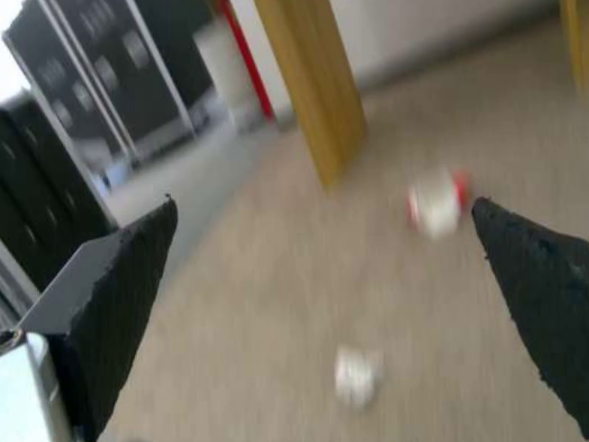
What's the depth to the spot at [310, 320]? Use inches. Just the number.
29.4

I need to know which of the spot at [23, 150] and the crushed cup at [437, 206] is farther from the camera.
spot at [23, 150]

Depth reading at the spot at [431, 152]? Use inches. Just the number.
35.6

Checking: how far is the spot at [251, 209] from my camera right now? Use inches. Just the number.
49.3

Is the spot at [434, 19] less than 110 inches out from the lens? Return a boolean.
True

